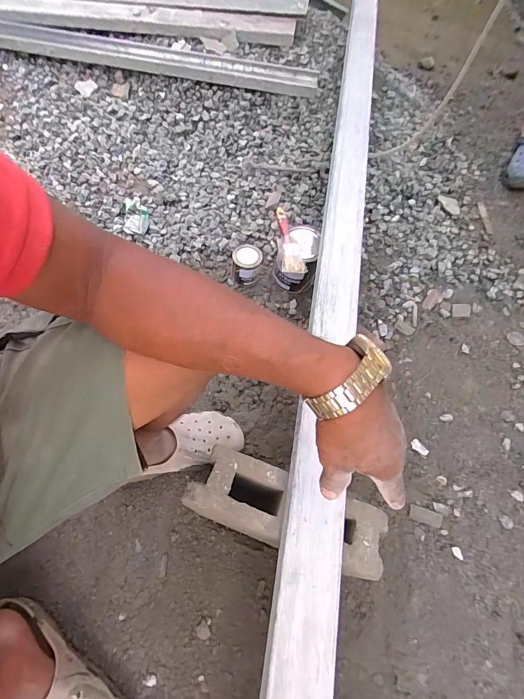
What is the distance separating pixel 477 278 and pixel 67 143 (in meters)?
1.316

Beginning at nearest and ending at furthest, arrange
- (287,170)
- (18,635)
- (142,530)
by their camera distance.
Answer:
(18,635) → (142,530) → (287,170)

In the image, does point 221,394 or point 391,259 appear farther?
point 391,259

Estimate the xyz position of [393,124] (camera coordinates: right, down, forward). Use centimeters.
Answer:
(43.5, -75.7, 127.7)

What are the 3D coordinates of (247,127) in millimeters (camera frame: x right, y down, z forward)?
(-56, -752, 1237)

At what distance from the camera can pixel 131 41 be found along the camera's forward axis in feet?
4.257

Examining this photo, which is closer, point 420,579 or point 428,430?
point 420,579

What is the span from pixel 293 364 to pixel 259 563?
538 mm

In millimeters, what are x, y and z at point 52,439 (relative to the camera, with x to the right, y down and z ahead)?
(-213, 91, 347)

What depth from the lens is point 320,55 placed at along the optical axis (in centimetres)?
132.9

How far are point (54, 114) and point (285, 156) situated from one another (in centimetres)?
80.2

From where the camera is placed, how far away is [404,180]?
1180mm

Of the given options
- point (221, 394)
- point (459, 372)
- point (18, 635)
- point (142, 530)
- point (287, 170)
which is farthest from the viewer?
point (287, 170)

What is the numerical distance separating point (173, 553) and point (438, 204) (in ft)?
3.968

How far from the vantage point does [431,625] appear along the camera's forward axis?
0.661 meters

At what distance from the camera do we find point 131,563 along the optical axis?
632mm

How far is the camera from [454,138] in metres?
1.376

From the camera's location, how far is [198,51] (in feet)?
4.278

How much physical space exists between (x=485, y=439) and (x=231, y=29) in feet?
5.090

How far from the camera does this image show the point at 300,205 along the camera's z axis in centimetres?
110.1

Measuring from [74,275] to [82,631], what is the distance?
62.7cm

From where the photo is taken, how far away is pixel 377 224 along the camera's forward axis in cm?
109.4

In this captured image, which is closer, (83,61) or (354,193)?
(354,193)
